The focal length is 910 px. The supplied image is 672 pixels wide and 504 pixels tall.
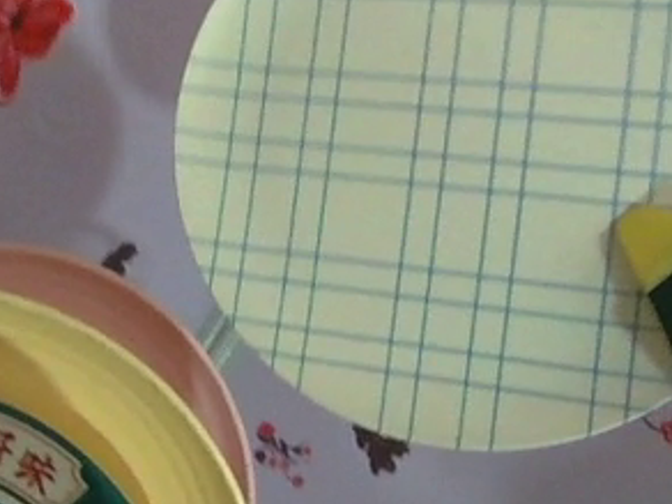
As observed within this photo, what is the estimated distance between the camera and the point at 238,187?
408 millimetres

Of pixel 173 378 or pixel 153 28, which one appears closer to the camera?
pixel 173 378

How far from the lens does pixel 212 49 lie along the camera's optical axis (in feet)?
1.332

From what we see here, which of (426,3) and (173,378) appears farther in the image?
(426,3)

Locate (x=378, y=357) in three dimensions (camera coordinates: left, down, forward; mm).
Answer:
(-17, 45, 399)

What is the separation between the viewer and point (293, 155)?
1.339ft

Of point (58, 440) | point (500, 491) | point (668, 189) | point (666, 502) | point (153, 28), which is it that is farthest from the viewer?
point (500, 491)

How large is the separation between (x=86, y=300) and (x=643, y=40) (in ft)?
0.800

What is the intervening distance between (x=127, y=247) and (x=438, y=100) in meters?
0.415

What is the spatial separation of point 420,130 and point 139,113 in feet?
1.116

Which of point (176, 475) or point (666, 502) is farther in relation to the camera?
point (666, 502)

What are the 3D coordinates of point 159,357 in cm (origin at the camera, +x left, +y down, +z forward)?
(6.3, 3.8, 32.1)

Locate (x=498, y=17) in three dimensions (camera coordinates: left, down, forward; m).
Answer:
(-0.067, -0.099, 0.396)

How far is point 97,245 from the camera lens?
72.1 cm

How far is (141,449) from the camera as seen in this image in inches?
11.18

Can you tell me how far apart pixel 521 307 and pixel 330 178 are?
97mm

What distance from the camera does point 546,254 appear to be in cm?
39.0

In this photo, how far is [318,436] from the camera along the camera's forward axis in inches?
32.88

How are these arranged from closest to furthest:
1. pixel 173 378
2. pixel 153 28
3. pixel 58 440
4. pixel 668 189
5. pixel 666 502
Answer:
pixel 58 440, pixel 173 378, pixel 668 189, pixel 153 28, pixel 666 502

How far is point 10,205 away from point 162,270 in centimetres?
18.7

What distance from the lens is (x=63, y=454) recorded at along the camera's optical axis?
26.6cm

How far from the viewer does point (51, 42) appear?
23.28 inches

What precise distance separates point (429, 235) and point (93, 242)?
39.4cm
